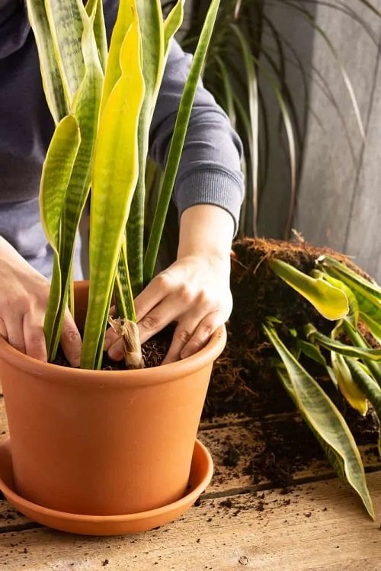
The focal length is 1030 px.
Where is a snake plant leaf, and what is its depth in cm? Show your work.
Pixel: (111, 189)
Edges: (90, 366), (136, 15)
Size in the image = √((136 - 90)² + (366 - 15)²) = 354 px
Physical size ≈ 42.0 cm
Depth = focal length · physical size / size in the image = 1030 · 42.0 / 354 = 122.2 cm
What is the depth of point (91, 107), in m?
1.278
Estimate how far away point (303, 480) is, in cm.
154.9
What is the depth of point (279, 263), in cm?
172.9
